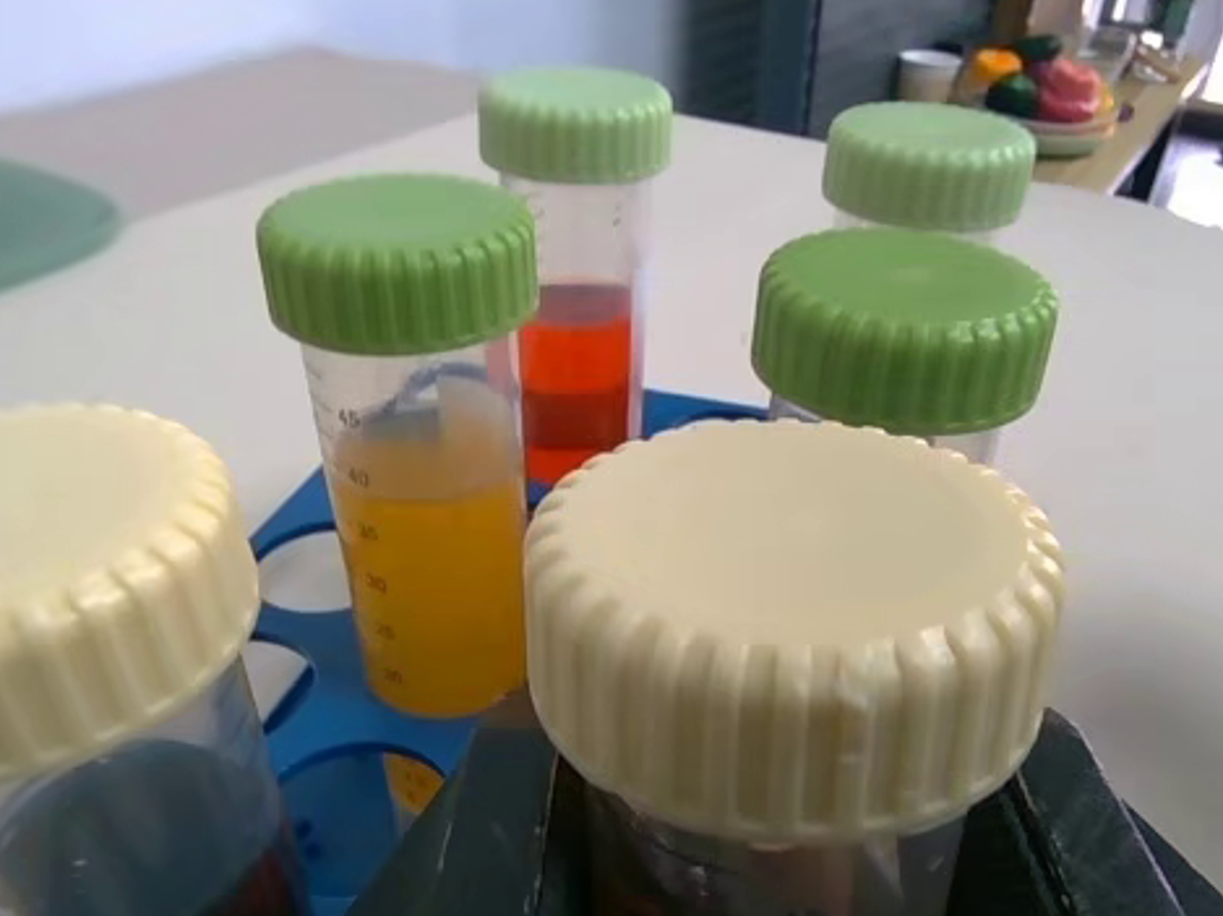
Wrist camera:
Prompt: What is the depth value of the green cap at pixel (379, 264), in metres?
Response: 0.12 metres

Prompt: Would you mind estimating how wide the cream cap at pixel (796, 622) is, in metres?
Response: 0.03 metres

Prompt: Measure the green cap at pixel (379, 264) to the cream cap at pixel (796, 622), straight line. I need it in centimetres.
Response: 8 centimetres

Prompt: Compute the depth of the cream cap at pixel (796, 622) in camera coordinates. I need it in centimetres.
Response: 6 centimetres

